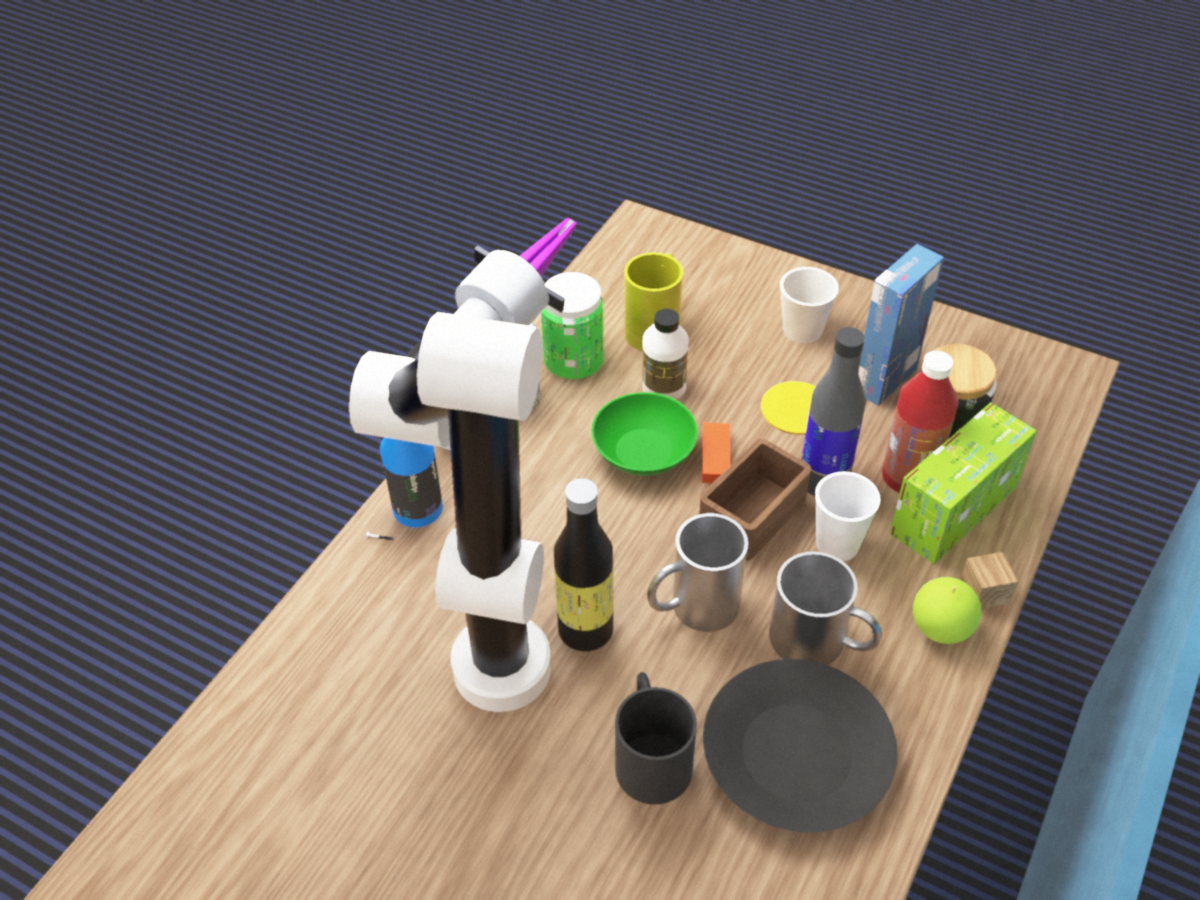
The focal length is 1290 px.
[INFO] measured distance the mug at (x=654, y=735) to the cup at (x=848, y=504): 0.4 m
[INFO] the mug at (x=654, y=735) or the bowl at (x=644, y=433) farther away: the bowl
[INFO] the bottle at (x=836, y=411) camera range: 1.4 m
